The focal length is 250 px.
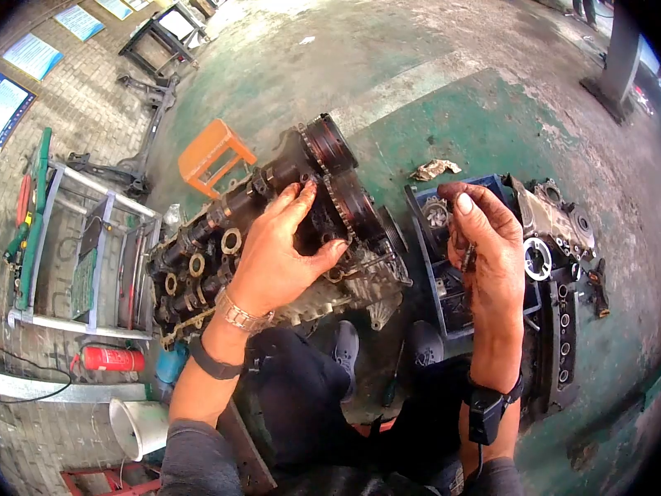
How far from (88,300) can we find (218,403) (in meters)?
0.90

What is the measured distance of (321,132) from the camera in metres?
0.29

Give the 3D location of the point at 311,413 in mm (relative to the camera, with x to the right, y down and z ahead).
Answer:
(-34, 334, 436)

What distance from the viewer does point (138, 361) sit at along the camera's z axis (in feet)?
3.00

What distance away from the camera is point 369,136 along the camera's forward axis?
3.172 ft

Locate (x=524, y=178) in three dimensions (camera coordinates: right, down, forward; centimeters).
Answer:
(69.3, -25.0, 68.6)

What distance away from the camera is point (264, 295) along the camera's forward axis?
22.7cm

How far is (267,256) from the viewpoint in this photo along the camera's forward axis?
22.5 centimetres

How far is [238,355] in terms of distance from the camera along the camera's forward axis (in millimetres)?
246

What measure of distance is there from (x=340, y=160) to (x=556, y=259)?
0.78 m

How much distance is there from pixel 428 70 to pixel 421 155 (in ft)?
1.80

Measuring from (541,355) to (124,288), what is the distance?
185.6 cm

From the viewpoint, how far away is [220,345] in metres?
0.23

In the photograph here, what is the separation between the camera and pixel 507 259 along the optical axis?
16.1 cm

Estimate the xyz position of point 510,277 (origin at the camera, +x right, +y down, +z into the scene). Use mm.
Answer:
(142, 22, 162)

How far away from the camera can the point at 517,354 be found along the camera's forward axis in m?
0.18
